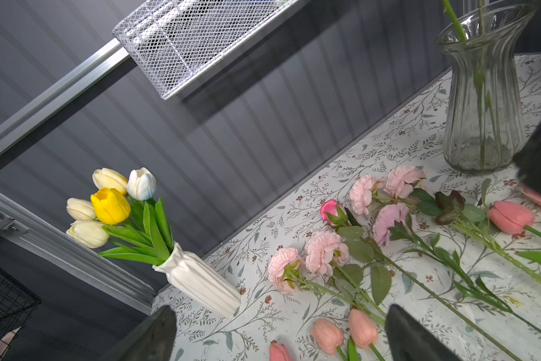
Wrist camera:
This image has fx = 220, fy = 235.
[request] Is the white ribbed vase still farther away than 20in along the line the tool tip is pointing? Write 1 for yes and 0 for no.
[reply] 0
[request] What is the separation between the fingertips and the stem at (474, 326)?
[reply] 10.6in
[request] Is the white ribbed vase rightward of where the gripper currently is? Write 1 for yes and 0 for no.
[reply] 0
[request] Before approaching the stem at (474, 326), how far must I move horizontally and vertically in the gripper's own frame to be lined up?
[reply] right 8.4in, down 5.5in
